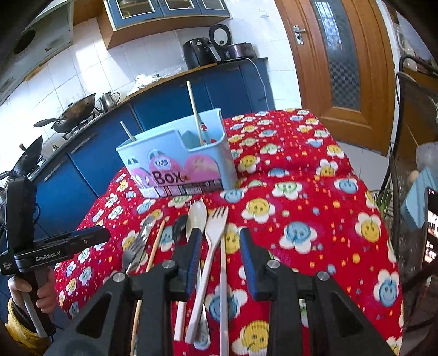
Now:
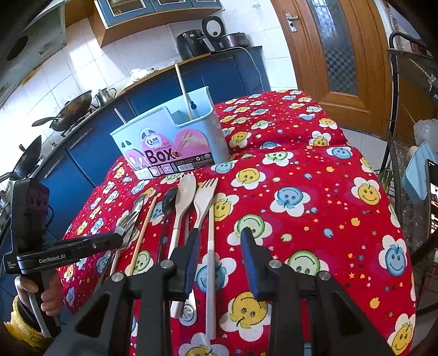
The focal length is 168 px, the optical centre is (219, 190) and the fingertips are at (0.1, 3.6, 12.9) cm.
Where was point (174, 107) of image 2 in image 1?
[184, 127]
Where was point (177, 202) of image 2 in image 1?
[187, 230]
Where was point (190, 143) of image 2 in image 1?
[200, 168]
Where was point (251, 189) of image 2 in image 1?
[261, 222]
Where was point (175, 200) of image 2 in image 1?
[186, 228]
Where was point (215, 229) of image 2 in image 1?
[226, 262]
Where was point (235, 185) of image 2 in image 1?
[245, 216]
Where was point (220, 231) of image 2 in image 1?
[232, 263]
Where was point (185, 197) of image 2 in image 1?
[196, 226]
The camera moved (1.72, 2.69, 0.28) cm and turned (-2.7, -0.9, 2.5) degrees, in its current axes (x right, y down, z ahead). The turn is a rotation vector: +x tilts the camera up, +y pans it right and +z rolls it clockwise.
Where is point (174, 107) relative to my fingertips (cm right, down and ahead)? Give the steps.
Same point in image 1: (184, 127)
Lens distortion: too large to triangulate
Depth ≈ 25.6 cm
Right of the camera ≈ -7.7 cm
Down from the camera ≈ -14.2 cm
Offset = (right, down, depth) - fingertips = (-7.7, -14.2, 25.6) - (0.1, 3.6, 12.9) = (-7.8, -17.8, 12.7) cm
Between the fingers? no
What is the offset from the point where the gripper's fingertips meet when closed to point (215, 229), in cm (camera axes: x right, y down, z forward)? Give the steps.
Same point in image 1: (226, 262)
Lens distortion: too large to triangulate
Depth ≈ 16.1 cm
Right of the camera ≈ -0.4 cm
Down from the camera ≈ 3.9 cm
Offset = (right, down, depth) - fingertips = (-0.4, 3.9, 16.1) - (0.1, 3.6, 12.9) = (-0.5, 0.3, 3.2) cm
Between the fingers? no
